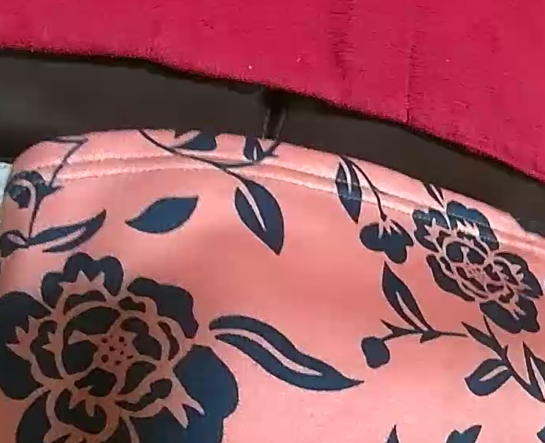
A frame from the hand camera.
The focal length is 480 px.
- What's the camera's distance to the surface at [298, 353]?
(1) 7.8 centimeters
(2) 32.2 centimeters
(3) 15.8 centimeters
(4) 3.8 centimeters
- (3) 15.8 centimeters
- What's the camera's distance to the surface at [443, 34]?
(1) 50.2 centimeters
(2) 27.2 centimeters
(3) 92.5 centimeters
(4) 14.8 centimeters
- (2) 27.2 centimeters
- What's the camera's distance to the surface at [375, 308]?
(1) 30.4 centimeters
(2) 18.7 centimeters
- (2) 18.7 centimeters
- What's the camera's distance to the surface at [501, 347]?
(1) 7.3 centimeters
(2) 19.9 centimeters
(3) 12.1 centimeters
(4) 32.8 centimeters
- (2) 19.9 centimeters
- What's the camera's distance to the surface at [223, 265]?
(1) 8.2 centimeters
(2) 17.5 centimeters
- (2) 17.5 centimeters
